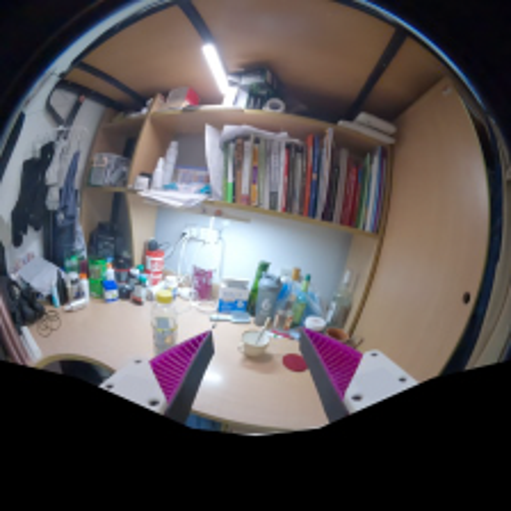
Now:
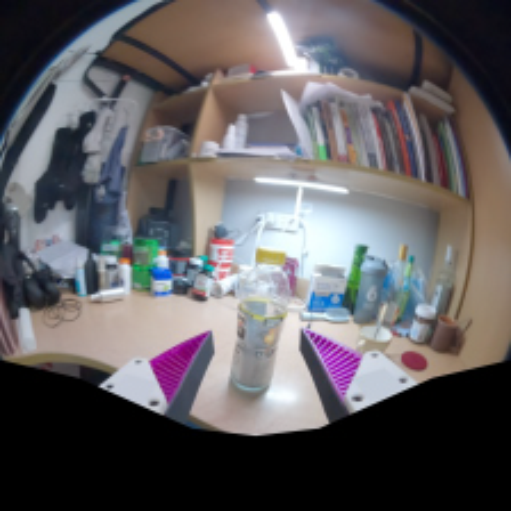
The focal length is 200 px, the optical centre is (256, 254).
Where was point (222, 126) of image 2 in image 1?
[157, 150]
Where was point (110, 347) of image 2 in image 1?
[85, 345]
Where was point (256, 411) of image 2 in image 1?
hidden
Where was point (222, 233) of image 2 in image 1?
[154, 247]
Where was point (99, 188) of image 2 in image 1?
[58, 213]
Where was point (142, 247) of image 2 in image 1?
[95, 265]
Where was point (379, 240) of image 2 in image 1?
[290, 253]
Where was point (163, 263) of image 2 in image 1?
[110, 275]
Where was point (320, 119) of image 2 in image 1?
[233, 157]
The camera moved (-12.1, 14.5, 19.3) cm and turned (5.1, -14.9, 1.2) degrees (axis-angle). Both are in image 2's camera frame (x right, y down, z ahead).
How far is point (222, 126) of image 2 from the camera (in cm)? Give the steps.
Same point in image 1: (157, 150)
Lens distortion: too large to triangulate
Estimated depth ≈ 74.1 cm
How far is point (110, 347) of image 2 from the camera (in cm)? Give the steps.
Same point in image 1: (85, 345)
Lens distortion: too large to triangulate
Estimated depth ≈ 28.0 cm
